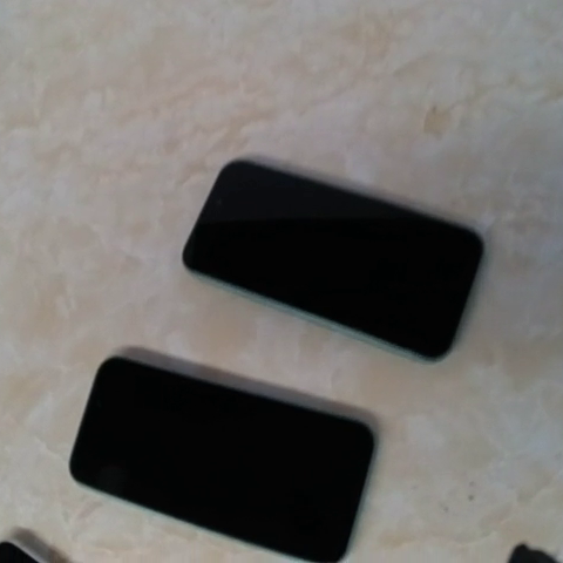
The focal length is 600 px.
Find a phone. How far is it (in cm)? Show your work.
Pixel: (374, 266)
Endpoints: (206, 203), (467, 301)
Size in pixels = sqrt((467 - 206)**2 + (301 - 203)**2) = 279 px
Actual size ~ 14.6 cm
Depth = focal length * actual size / size in pixels = 600 * 14.6 / 279 = 31.4 cm
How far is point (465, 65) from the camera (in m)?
0.324
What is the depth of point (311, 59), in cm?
35.1
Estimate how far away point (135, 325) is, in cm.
32.3
